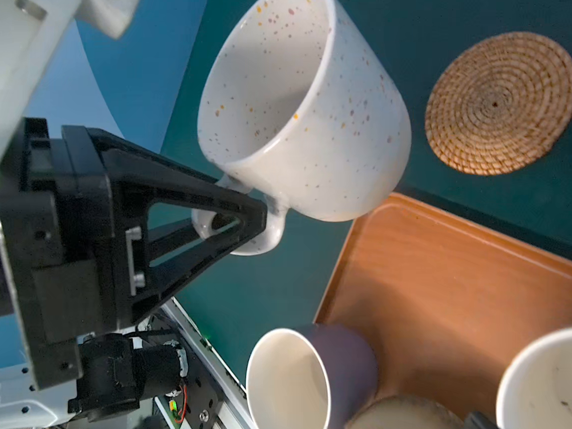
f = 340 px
### Looking at this photo, what's the depth of the handle at (264, 243)?
0.191m.

### Estimate the brown wooden coaster at (502, 101)'s real width, not how big it looks in the image.
0.104m.

### Give me the range from the camera to the tray.
0.277m.

